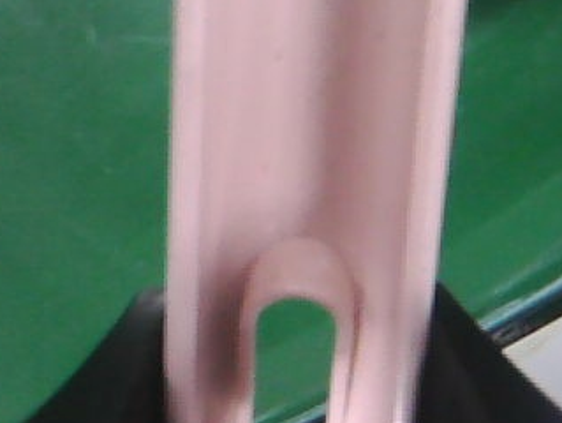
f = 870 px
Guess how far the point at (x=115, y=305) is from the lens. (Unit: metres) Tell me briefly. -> From the lens, the point at (x=115, y=305) is about 0.265 metres away.
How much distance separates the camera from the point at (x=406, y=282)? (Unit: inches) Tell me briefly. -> Along the camera's viewing axis, the point at (x=406, y=282) is 4.0 inches out.
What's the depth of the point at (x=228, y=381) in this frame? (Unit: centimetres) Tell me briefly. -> In this image, the depth of the point at (x=228, y=381) is roughly 9.1 centimetres.
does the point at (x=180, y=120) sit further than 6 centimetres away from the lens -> Yes
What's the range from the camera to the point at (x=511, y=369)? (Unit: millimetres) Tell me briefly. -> The camera is separated from the point at (x=511, y=369) by 92 millimetres.
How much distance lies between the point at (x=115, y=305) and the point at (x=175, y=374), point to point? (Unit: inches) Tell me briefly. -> Straight-line distance, the point at (x=115, y=305) to the point at (x=175, y=374): 6.6 inches.
